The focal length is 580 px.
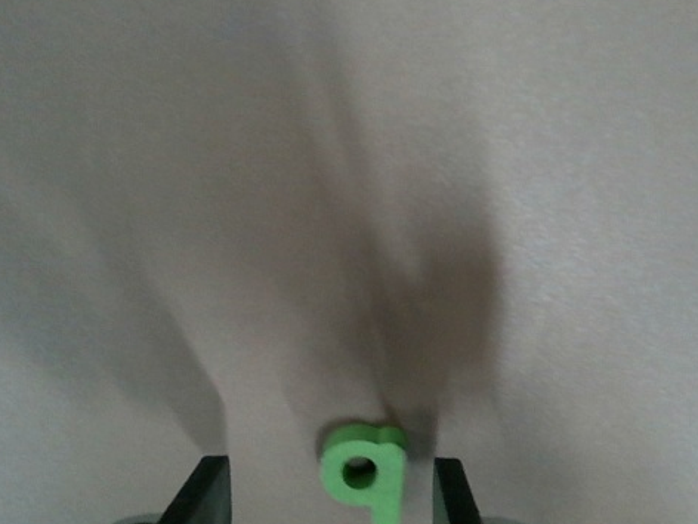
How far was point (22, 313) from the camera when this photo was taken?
156 mm

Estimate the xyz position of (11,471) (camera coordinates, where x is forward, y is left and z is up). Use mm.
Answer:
(175, 104, -65)

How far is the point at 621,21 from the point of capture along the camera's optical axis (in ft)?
0.40

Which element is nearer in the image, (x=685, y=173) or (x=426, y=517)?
(x=685, y=173)

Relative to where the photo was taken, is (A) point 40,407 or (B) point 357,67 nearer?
(B) point 357,67

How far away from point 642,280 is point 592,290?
13mm

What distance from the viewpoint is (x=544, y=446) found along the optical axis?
0.16 metres

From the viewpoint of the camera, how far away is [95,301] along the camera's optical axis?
0.503 feet

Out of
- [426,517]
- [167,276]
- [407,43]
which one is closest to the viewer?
[407,43]

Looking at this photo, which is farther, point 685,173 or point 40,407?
point 40,407

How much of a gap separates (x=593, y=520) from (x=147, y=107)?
169 millimetres

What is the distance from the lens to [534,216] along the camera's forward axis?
138mm

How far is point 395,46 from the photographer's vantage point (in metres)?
0.13

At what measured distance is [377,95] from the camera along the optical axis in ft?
0.43

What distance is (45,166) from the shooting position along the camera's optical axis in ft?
0.47

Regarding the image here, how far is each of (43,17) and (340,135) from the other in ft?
0.23

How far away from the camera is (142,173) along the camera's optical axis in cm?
14.1

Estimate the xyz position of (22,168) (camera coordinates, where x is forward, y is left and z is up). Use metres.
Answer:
(0.142, 0.079, 0.023)

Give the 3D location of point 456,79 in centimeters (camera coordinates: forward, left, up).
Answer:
(12.9, -2.4, 4.0)

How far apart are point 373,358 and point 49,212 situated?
0.297ft

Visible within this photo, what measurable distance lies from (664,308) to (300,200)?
96mm

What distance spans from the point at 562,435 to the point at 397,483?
4.9cm

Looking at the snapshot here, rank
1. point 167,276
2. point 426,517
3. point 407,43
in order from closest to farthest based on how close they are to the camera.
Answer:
point 407,43 → point 167,276 → point 426,517
